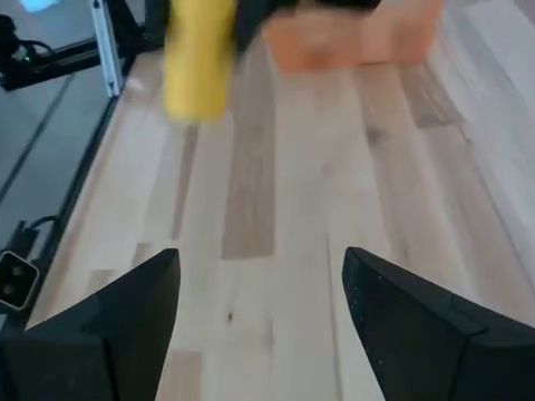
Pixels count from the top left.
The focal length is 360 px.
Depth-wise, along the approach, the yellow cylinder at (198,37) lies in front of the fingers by 69 millimetres.
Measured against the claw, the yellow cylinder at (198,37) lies left.
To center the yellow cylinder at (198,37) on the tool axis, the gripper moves 23 millimetres left and 68 millimetres up.
